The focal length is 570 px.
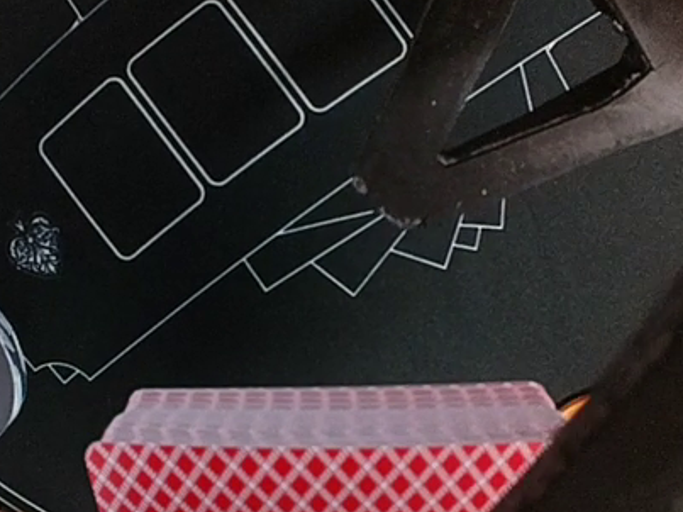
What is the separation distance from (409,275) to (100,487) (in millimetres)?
121

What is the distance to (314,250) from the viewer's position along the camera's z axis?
0.167 metres

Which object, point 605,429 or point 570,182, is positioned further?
point 570,182

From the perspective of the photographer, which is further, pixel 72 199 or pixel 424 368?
pixel 424 368

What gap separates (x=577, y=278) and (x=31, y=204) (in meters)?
0.173

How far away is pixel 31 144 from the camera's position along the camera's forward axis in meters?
0.153

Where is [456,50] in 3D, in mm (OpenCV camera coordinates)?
(18, -33, 87)

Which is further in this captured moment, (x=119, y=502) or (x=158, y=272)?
(x=158, y=272)

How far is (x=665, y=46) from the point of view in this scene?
0.283ft

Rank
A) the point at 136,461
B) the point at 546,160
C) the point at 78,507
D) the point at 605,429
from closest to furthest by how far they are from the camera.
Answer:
1. the point at 605,429
2. the point at 136,461
3. the point at 546,160
4. the point at 78,507

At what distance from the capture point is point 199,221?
0.532 ft

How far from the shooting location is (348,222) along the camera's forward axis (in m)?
0.166

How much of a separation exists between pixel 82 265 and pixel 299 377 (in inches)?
2.98

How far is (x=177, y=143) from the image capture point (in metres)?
0.157

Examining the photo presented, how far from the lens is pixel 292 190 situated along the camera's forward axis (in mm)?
162

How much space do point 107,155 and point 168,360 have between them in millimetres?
65

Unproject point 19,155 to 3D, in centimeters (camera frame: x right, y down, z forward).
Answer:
(-9.7, -3.2, 15.3)

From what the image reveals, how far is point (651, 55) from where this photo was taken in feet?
0.287

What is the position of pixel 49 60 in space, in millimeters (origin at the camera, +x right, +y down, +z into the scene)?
(-85, -59, 148)

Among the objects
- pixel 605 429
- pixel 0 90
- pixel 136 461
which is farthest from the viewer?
pixel 0 90

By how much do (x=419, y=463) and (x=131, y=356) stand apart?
0.131 meters

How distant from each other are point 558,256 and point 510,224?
0.020 meters

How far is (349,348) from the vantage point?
174 mm
